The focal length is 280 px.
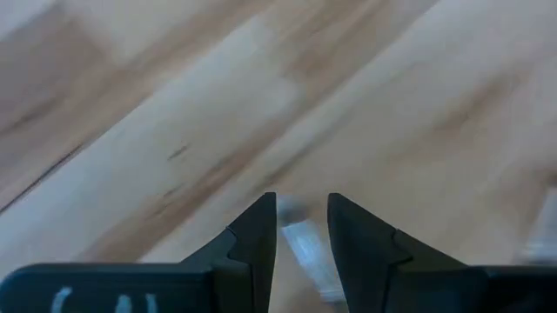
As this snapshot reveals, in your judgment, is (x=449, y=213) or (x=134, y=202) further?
(x=449, y=213)

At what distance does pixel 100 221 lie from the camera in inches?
4.08

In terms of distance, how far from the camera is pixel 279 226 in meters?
0.12

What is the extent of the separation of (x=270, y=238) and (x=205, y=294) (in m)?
0.05

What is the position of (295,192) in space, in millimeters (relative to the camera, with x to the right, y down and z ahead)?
(6, 14, 117)

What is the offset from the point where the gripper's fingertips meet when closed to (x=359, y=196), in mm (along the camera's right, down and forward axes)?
(24, -3, 14)

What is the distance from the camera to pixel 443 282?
0.04 m

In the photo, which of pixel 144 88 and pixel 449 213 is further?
pixel 449 213

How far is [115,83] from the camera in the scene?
0.330 feet

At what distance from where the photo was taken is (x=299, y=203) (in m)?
0.12

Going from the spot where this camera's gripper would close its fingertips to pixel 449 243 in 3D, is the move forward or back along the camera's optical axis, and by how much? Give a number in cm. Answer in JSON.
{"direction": "forward", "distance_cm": 2.5}

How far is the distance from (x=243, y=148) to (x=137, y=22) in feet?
0.19

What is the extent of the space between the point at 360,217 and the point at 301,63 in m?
0.07

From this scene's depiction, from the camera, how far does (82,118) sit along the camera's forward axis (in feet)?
0.33

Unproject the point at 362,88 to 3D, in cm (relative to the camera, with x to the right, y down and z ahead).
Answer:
(3.5, -3.0, 11.9)

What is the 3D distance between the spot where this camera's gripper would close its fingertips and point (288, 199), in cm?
1.0

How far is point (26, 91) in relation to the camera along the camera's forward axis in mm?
95

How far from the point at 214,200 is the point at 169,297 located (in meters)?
0.08

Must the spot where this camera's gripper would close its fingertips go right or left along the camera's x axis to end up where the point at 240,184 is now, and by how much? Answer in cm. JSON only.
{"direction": "left", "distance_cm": 2.6}

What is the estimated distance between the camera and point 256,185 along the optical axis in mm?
114

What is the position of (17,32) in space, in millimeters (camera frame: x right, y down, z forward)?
(-88, -42, 94)

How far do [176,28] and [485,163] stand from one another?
5.88 inches

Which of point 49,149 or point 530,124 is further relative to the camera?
point 530,124

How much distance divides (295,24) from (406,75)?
2.10 inches

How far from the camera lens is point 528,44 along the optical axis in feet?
0.44
